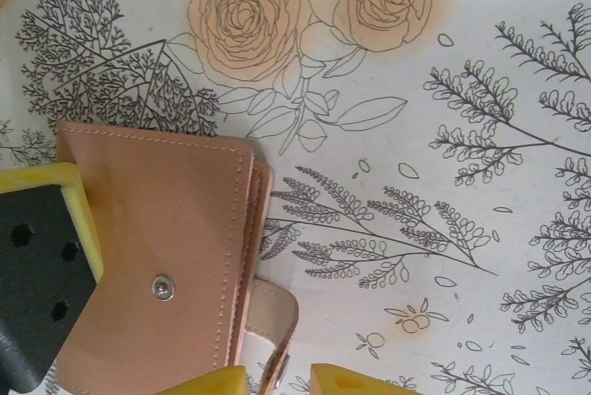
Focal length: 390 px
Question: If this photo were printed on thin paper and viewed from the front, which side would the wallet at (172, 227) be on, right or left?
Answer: left

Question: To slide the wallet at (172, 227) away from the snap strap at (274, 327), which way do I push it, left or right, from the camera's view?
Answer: left

